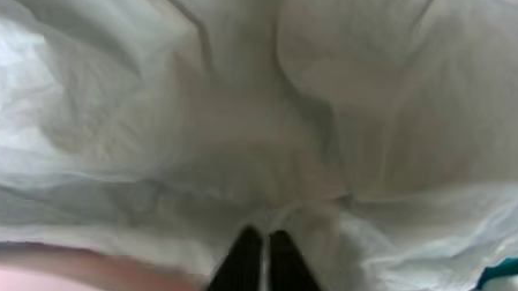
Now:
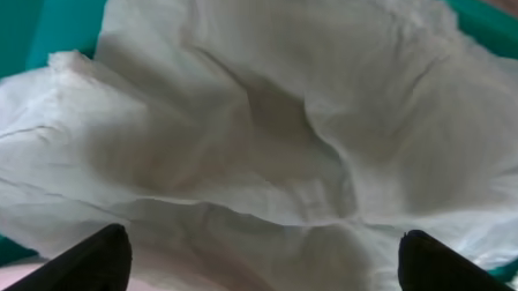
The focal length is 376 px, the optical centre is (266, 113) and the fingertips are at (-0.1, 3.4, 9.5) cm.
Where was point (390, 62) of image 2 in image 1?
out of view
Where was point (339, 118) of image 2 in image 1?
[321, 58]
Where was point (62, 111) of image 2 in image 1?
out of view
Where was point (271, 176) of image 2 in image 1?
[228, 141]
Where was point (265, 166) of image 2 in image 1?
[222, 129]
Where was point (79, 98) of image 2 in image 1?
out of view
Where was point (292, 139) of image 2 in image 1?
[259, 90]
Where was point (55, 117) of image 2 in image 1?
out of view
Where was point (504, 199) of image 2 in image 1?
out of view
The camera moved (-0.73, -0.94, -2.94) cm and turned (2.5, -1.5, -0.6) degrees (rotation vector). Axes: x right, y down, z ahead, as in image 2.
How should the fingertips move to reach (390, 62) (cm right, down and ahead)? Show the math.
In image 1: out of view, so can't triangulate
Depth by eye ≈ 10.5 cm
Right of the camera = (x - centre x) · depth / focal length = (390 - 266) · 10.5 / 376 = 3.5 cm
Down from the camera = (y - centre y) · depth / focal length = (62 - 113) · 10.5 / 376 = -1.4 cm
Offset = (right, down, depth) - fingertips = (3.5, -1.4, 10.5) - (-0.1, 3.4, 9.5) = (3.6, -4.8, 1.0) cm
Is that point where the fingertips would close? no
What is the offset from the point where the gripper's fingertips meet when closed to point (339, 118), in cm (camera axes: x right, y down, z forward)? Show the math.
In image 1: (321, 58)
Lens distortion: small
With the camera's turn undone = (321, 58) rotated by (-2.5, 1.5, 0.6) degrees = (331, 75)
Disparity in y = 75 - 118 = -43 px
Pixels from centre = 75 - 113 = -38 px
Depth = (focal length · move down - pixels from centre · move ahead) / disparity = (376 · (-0.94) - (-38) · (-2.94)) / (-43) = (-353.44 - 111.72) / (-43) = -465.16 / (-43) = 10.8 cm
Right of the camera = (x - centre x) · depth / focal length = (339 - 266) · 10.8 / 376 = 2.1 cm
Down from the camera = (y - centre y) · depth / focal length = (118 - 113) · 10.8 / 376 = 0.1 cm
Offset = (right, down, depth) - fingertips = (2.1, 0.1, 10.8) - (-0.1, 3.4, 9.5) = (2.2, -3.3, 1.3) cm
Is that point where the fingertips would close? no
